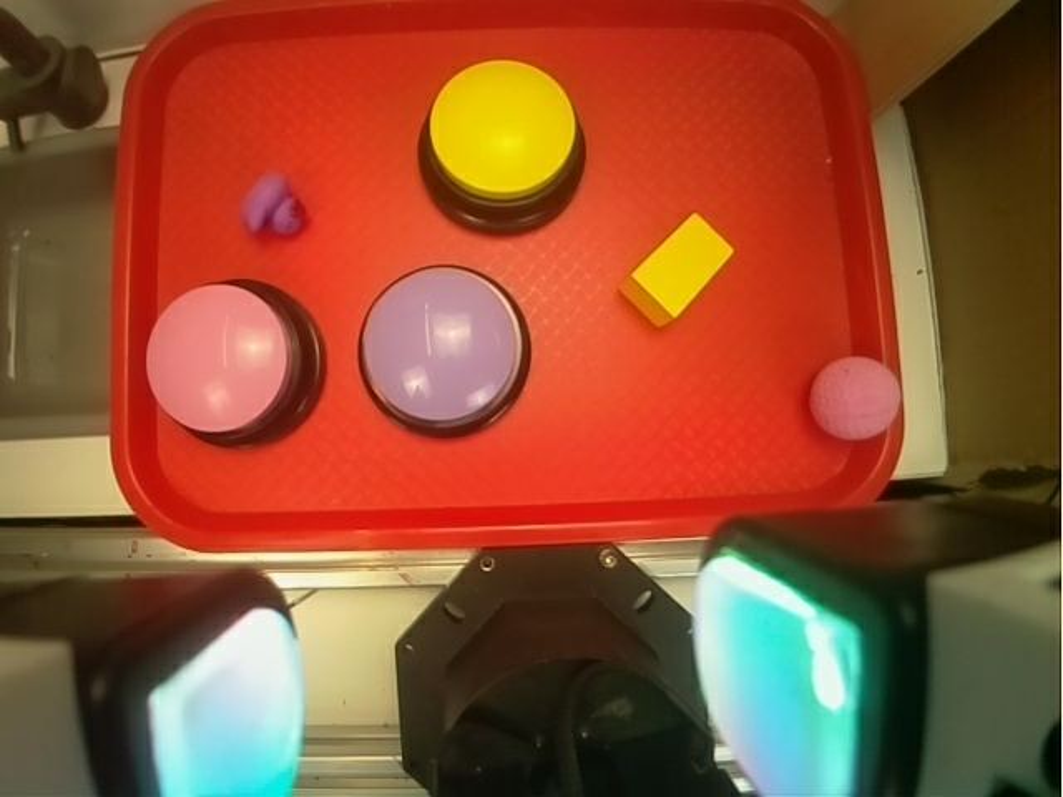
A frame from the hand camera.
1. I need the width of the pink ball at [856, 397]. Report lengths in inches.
Roughly 1.6 in
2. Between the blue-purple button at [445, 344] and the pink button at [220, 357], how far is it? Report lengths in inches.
Roughly 4.0 in
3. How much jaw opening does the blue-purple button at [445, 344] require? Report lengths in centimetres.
Roughly 7.4 cm
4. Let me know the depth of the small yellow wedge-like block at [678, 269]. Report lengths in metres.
Roughly 0.264 m
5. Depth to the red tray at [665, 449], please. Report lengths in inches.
Roughly 11.0 in
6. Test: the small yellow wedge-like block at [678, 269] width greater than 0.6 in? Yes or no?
Yes
